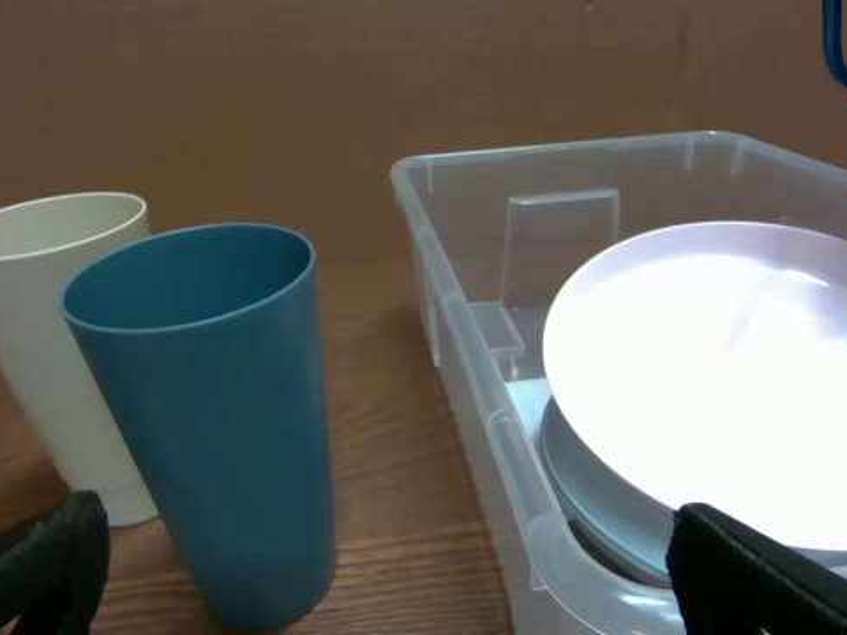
### For a person standing where the camera is and facing the same way, which hand, left or right, is farther from the dark cup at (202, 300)?
right

### If the gripper must move toward the dark cup, should it shift right or left in the camera image?
left

